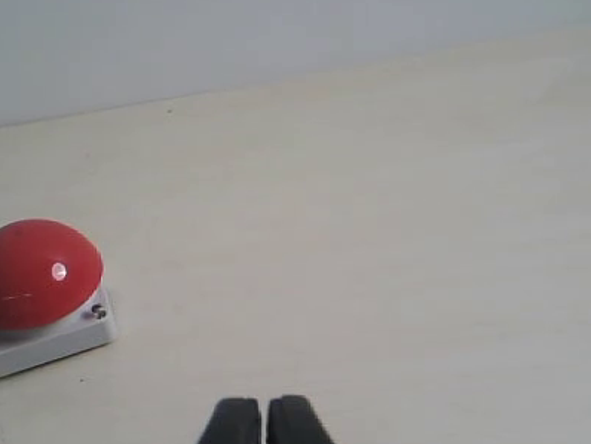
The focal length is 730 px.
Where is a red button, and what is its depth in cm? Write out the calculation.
Location: (36, 269)
Edges: (31, 220), (31, 327)
Apparent span = 327 - 220 = 107 px
Actual span: about 7.0 cm
Distance = focal length * actual span / apparent span = 730 * 7.0 / 107 = 47.8 cm
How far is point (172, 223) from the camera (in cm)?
56.6
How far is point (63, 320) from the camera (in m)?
0.465
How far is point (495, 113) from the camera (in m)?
0.613
